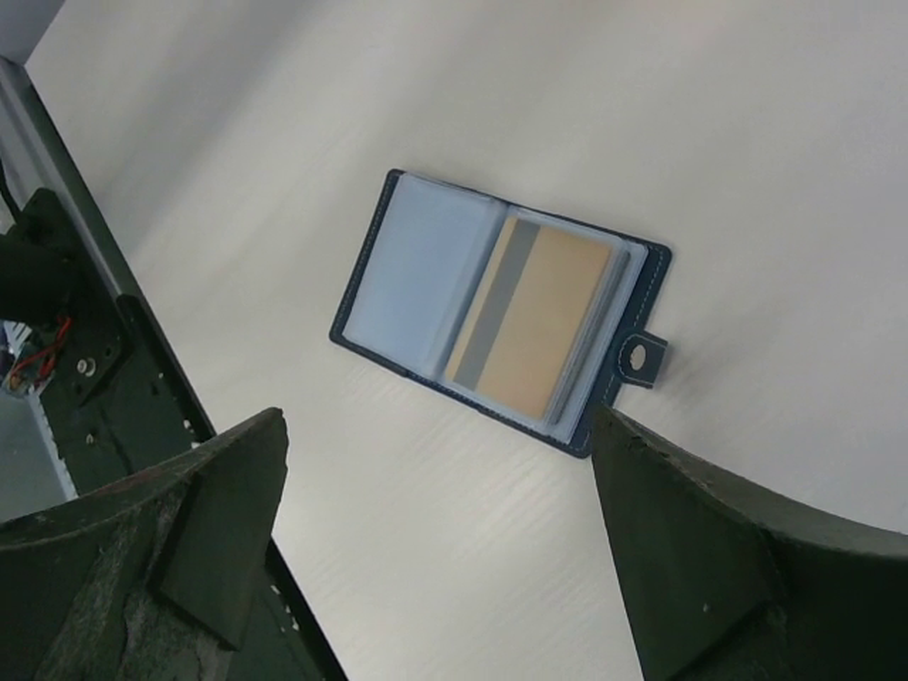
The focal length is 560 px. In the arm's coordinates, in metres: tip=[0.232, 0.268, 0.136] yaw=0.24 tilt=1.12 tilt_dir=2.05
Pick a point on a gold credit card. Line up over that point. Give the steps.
Gold credit card: pixel (534, 298)
Going straight down, the gripper lands at: (552, 434)
Offset right in the image ≈ -0.006 m
Offset up in the image ≈ 0.063 m
Image right, in the arm's axes = (cos(yaw), sin(yaw)) = (cos(0.24), sin(0.24)) = (0.971, 0.238)
Image up, in the arm's axes = (-sin(yaw), cos(yaw)) = (-0.238, 0.971)
Move = offset right × image right + offset up × image up = -0.006 × (0.971, 0.238) + 0.063 × (-0.238, 0.971) = (-0.021, 0.060) m
New position = tip + move = (0.232, 0.268) + (-0.021, 0.060) = (0.211, 0.328) m
Distance to move = √((-0.021)² + 0.060²) = 0.064 m
Already lined up (within 0.02 m)? 0.064 ≥ 0.02, so no
